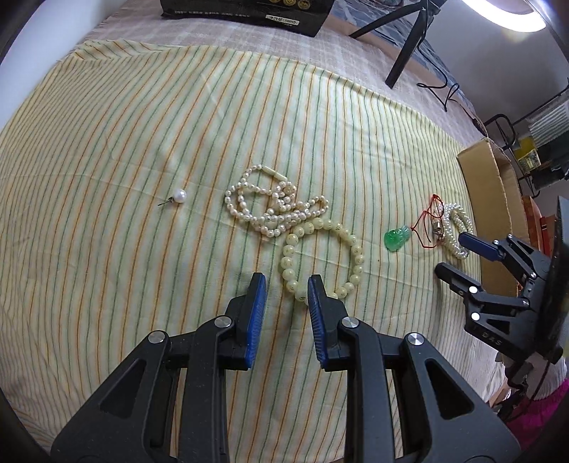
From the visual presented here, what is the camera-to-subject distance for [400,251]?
0.17 metres

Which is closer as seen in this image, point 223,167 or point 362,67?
point 223,167

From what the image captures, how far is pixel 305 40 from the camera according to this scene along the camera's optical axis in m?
0.21

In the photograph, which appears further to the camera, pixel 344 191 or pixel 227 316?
pixel 344 191

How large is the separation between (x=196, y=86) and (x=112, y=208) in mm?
116

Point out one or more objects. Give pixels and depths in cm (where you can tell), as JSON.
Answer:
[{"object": "pearl strand", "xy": [274, 210]}, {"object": "yellow striped cloth", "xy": [142, 124], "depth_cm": 12.2}, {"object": "large-bead bracelet", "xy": [322, 259]}]

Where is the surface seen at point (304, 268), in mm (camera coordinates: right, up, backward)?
(12, -28, -138)

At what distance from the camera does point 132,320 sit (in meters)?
0.10

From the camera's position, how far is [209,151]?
13.5 cm

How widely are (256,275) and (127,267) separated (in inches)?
3.09

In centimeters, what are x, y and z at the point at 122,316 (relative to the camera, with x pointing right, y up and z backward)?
(-9.6, -5.4, -9.5)

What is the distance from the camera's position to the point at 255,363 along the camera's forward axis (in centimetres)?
11.4

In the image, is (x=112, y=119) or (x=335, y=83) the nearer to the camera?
(x=112, y=119)

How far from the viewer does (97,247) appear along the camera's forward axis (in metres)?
0.10

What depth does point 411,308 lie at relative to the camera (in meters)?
0.16

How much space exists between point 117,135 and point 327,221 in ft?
0.55

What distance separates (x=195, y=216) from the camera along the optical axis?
0.12 meters

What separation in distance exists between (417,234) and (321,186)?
0.326 ft
